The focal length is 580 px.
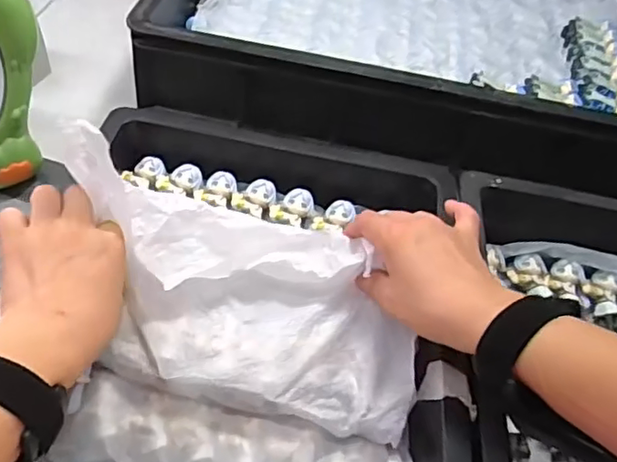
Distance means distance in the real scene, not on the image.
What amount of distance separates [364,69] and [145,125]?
21.9 cm

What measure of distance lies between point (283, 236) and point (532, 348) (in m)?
0.18

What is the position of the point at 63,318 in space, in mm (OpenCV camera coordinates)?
(-133, 47, 305)

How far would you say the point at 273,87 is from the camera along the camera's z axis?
59.2 centimetres

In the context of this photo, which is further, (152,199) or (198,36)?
(198,36)

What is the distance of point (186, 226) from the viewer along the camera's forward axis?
0.43m

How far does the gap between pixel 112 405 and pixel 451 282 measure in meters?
0.24

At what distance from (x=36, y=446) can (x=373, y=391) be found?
21.4cm

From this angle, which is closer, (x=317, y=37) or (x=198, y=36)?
(x=198, y=36)

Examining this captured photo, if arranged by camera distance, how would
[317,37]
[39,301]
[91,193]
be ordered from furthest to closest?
[317,37]
[91,193]
[39,301]

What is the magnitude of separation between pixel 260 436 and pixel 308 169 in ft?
0.79

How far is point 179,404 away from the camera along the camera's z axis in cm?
39.7

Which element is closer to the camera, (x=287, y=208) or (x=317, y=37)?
(x=287, y=208)

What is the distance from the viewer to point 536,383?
0.32 meters

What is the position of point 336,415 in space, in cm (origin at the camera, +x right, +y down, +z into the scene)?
(1.7, 12.3, 39.7)

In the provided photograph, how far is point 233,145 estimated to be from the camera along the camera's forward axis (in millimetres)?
525

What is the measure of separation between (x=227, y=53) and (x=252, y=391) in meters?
0.34

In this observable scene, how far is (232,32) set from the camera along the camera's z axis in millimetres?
669

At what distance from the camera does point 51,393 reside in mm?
282

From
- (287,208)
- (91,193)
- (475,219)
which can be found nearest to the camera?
(91,193)

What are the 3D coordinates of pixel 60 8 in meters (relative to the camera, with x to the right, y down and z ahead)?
(-0.337, -0.301, 0.741)

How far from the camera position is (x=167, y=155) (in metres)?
0.51

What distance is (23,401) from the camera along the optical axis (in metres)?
0.27
